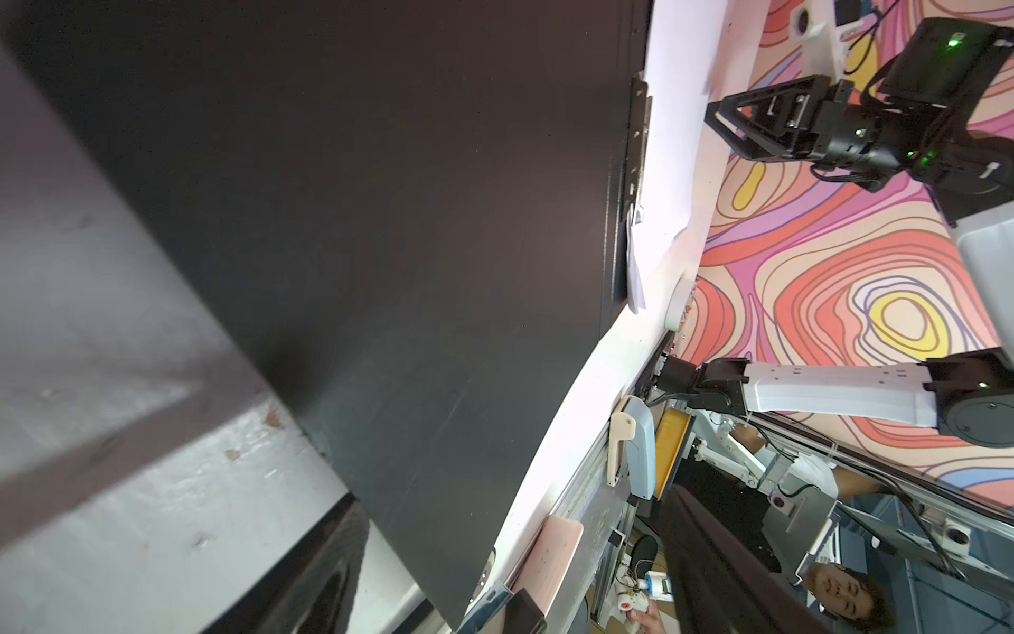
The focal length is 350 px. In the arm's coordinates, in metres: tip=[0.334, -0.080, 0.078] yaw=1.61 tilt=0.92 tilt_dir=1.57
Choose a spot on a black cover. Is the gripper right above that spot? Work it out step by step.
Black cover: pixel (411, 220)
Going straight down, the gripper lands at: (384, 423)
Gap right in the image ≈ 0.020 m
Gap up in the image ≈ 0.061 m
Image right, in the arm's axes = (cos(yaw), sin(yaw)) = (cos(1.61), sin(1.61)) = (-0.039, 0.999)
Image up, in the arm's axes = (-sin(yaw), cos(yaw)) = (-0.999, -0.039)
Move = gap right × image right + gap up × image up = 0.020 × (-0.039, 0.999) + 0.061 × (-0.999, -0.039) = (-0.062, 0.018) m
New position = tip + move = (0.334, -0.080) + (-0.062, 0.018) = (0.272, -0.062) m
Length of the move = √((-0.062)² + 0.018²) = 0.065 m
Lined up (within 0.02 m)? 0.065 ≥ 0.02, so no
